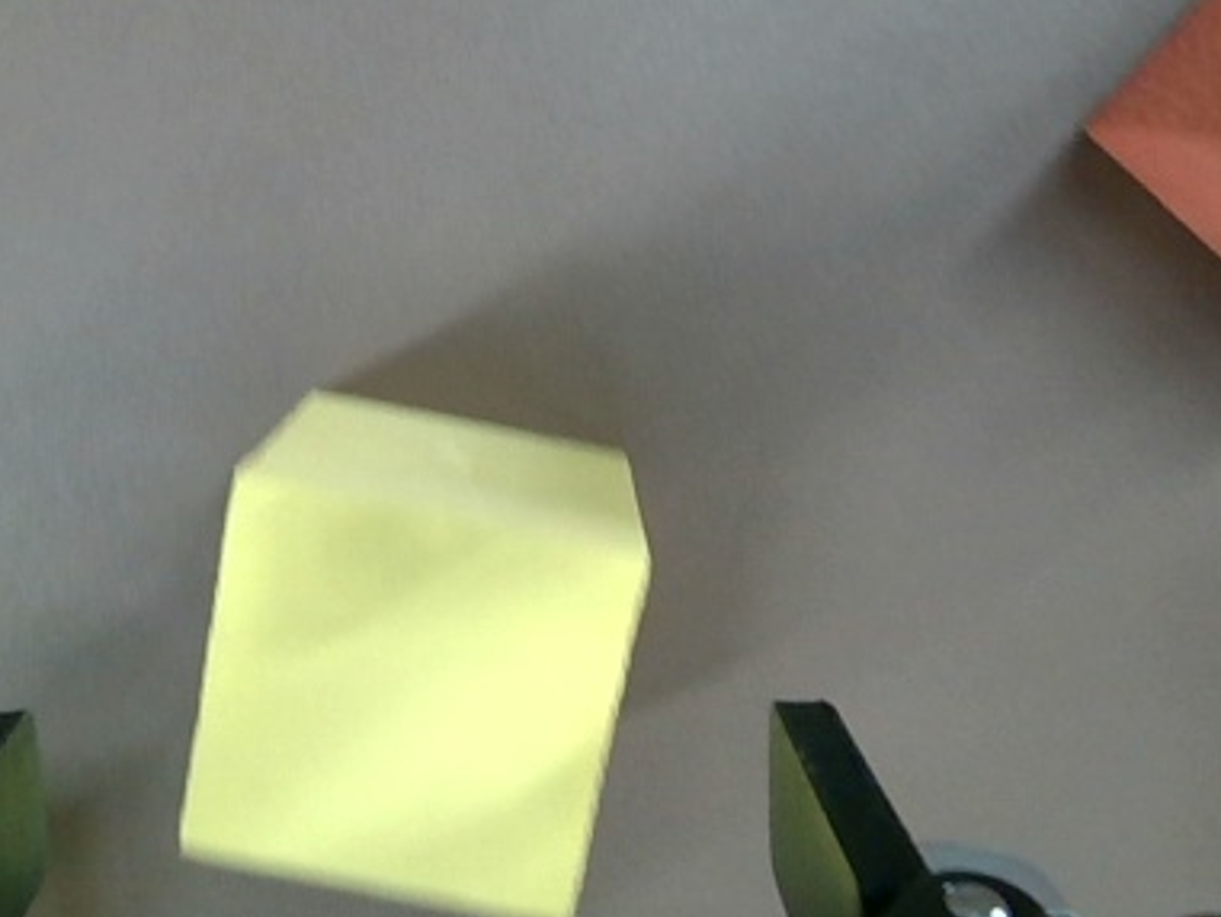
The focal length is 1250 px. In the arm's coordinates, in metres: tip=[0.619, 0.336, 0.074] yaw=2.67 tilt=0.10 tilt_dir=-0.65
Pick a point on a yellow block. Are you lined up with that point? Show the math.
Yellow block: at (421, 662)
Where the gripper would land: (425, 674)
Error right in the image ≈ 0.000 m
Error up in the image ≈ 0.001 m
Image right, in the arm's axes = (cos(yaw), sin(yaw)) = (cos(2.67), sin(2.67)) = (-0.891, 0.454)
Image up, in the arm's axes = (-sin(yaw), cos(yaw)) = (-0.454, -0.891)
Move = error right · image right + error up · image up = 0.000 · (-0.891, 0.454) + 0.001 · (-0.454, -0.891) = (0.000, -0.001) m
Goal = tip + move = (0.619, 0.336) + (0.000, -0.001) = (0.619, 0.335) m
Length of the move = √(0.000² + (-0.001)²) = 0.001 m
Lined up (within 0.02 m)? 0.001 < 0.02, so yes
